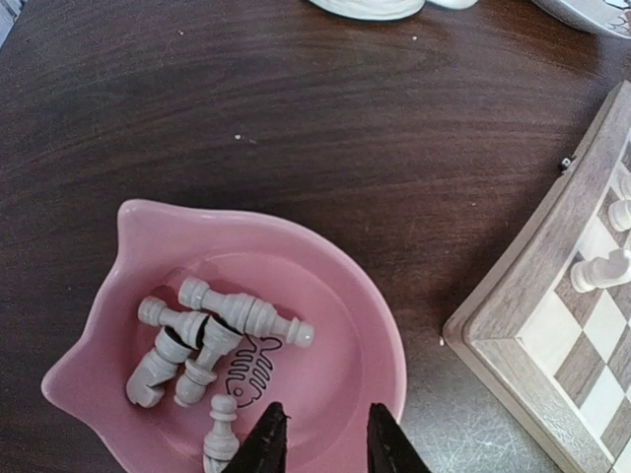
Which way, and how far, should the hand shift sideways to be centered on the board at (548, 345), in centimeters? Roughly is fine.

11 to the right

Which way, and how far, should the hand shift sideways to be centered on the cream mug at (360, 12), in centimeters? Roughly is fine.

2 to the right

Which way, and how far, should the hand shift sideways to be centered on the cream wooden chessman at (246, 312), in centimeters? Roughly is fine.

3 to the left

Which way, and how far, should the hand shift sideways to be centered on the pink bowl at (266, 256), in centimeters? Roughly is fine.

3 to the left

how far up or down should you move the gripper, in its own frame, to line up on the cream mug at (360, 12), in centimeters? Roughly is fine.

16 up

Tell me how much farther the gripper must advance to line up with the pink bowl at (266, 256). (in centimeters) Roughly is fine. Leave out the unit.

6

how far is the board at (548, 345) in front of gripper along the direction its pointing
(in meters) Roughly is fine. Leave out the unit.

0.04

